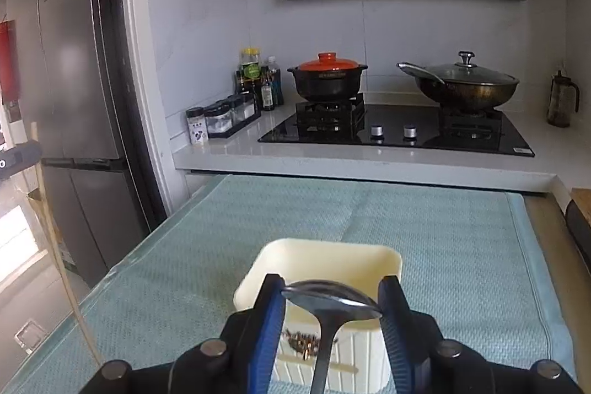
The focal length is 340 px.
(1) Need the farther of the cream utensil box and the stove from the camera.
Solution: The stove.
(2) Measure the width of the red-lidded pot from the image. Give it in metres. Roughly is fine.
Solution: ~0.21 meters.
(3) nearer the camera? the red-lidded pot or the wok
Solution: The wok.
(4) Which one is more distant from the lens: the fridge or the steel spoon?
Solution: The fridge.
